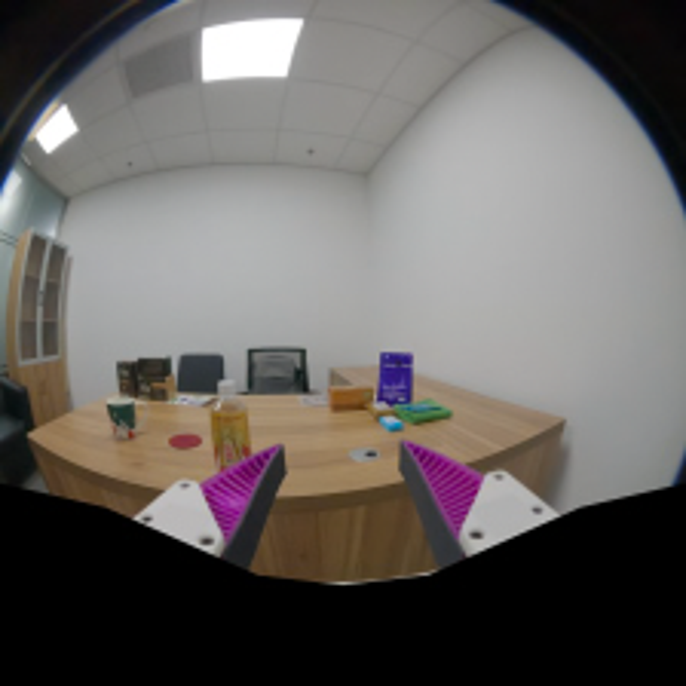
<question>At which pixel can you see the long light-wood conference table, and how far away, in cm?</question>
<answer>x=292, y=491, 39.2 cm</answer>
